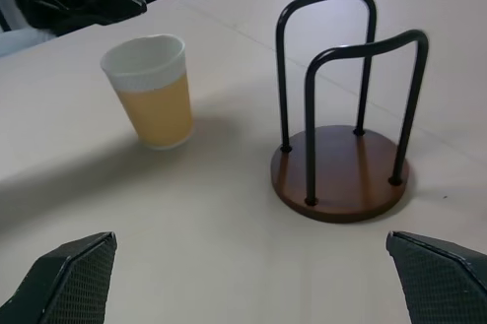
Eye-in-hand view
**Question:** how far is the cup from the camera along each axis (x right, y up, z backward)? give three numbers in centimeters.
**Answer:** -4.6, 9.2, -32.4

